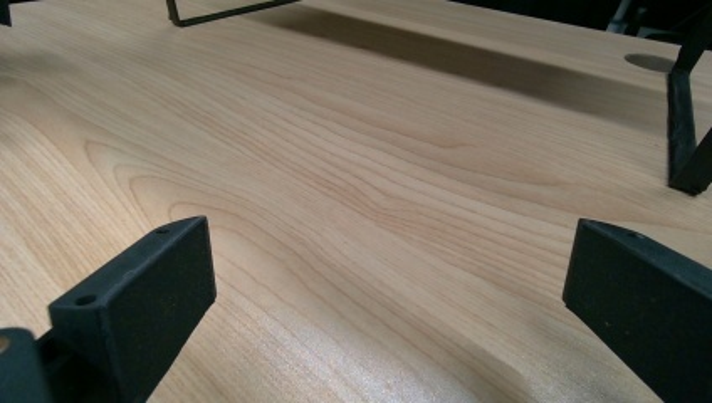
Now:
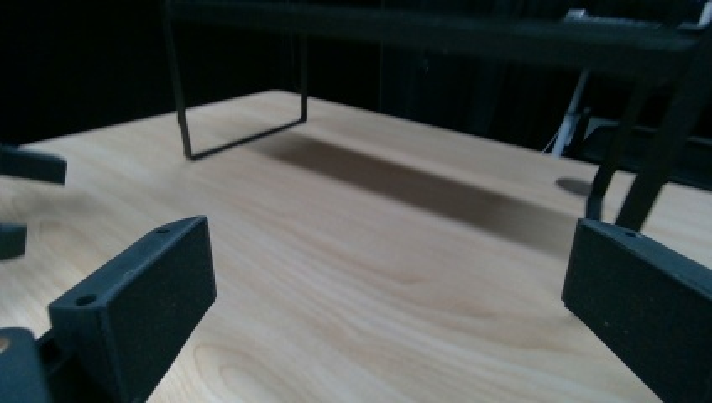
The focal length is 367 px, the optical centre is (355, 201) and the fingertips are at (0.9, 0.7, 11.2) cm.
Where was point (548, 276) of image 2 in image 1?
[629, 147]
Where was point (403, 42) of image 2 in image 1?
out of view
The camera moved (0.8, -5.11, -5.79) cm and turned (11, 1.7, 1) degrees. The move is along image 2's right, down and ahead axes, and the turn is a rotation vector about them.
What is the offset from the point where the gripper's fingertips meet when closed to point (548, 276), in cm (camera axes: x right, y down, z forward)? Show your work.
Match in image 1: (629, 147)
Lens distortion: small
Corrected for the turn = (629, 147) rotated by (-11, -1.7, -1) degrees = (609, 214)
Disparity in y = 214 - 276 = -62 px
Pixels from centre = 214 - 201 = 13 px
Depth = (focal length * move down - pixels from centre * move ahead) / disparity = (367 * (-5.11) - 13 * (-5.79)) / (-62) = (-1875.37 - (-75.27)) / (-62) = -1800.1 / (-62) = 29.0 cm
Right of the camera: about 15.4 cm
Down from the camera: about 6.0 cm
Offset = (right, down, depth) - fingertips = (15.4, 6.0, 29.0) - (0.9, 0.7, 11.2) = (14.5, 5.3, 17.8) cm
Between the fingers? no
